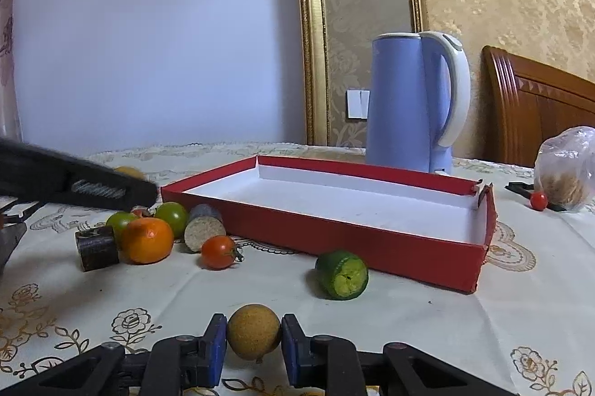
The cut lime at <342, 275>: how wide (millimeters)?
35

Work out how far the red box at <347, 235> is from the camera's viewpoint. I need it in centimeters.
23.7

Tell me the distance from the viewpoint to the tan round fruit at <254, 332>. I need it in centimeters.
12.9

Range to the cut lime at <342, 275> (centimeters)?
20.5

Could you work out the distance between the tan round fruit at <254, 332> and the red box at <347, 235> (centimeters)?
13.4

